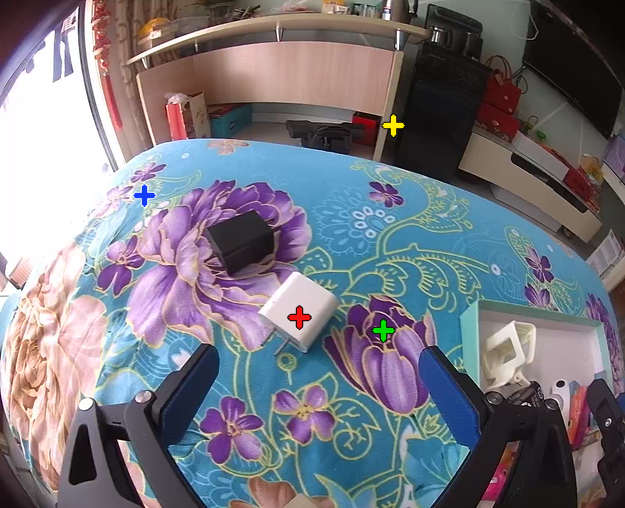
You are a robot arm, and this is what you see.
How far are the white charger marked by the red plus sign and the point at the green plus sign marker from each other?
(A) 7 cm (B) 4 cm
A
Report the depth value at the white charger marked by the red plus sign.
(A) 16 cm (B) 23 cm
A
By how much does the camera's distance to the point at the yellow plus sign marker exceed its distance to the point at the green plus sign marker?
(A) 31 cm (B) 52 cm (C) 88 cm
C
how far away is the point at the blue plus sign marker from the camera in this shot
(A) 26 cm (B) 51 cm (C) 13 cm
A
